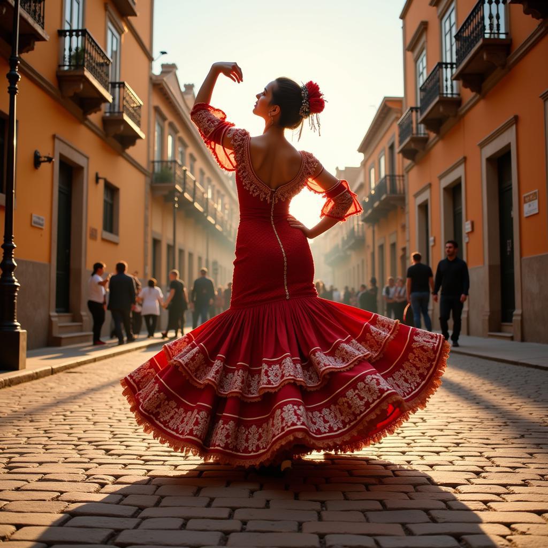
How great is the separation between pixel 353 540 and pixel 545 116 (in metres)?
10.2

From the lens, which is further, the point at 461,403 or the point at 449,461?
the point at 461,403

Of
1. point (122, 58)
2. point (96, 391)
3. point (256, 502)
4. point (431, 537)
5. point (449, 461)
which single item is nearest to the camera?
point (431, 537)

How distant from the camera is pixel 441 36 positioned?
1758cm

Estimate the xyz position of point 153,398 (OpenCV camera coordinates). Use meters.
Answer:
(-0.58, 0.60, 3.12)

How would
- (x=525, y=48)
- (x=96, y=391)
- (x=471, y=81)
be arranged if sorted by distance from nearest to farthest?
1. (x=96, y=391)
2. (x=525, y=48)
3. (x=471, y=81)

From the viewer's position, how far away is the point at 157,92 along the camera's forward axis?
913 inches

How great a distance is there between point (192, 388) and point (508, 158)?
40.3ft

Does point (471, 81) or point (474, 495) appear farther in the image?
point (471, 81)

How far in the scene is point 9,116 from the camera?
7.89 meters

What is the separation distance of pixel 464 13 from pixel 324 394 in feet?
47.9

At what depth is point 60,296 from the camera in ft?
46.4

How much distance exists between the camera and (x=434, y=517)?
2496 mm

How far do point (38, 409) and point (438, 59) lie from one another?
15.9m

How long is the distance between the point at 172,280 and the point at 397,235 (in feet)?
39.1

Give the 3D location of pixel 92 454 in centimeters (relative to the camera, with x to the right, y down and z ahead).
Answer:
(-103, 102, 370)

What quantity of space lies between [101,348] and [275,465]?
9558 mm

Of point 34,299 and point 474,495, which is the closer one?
point 474,495

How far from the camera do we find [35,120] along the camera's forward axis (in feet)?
39.8

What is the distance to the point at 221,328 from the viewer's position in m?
3.31

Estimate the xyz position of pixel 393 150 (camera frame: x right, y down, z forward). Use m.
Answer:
(5.02, -5.20, 27.34)

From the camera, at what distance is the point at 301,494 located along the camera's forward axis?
9.32 ft

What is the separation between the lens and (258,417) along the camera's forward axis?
2977mm
